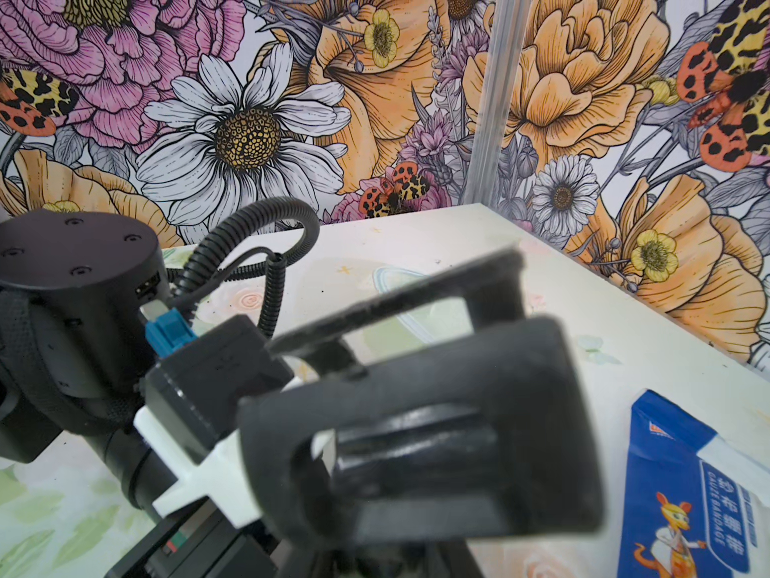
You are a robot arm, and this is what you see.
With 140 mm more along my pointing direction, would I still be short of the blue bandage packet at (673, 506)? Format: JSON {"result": false}
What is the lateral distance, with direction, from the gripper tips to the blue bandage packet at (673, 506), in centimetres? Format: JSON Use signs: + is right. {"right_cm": 18.2}
